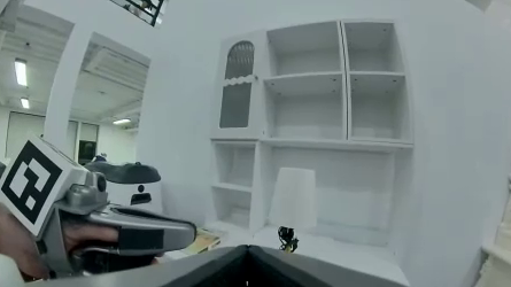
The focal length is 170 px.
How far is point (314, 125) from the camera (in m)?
0.97
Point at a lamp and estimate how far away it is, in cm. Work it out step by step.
Position in the image: (289, 207)
Endpoints: (270, 210), (315, 210)
Size in pixels = 315 − 270 = 45 px
Actual size ≈ 13.9 cm
Distance from the camera = focal length × actual size / size in pixels = 170 × 13.9 / 45 = 52.5 cm
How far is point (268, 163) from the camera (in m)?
1.01
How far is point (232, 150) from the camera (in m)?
1.16
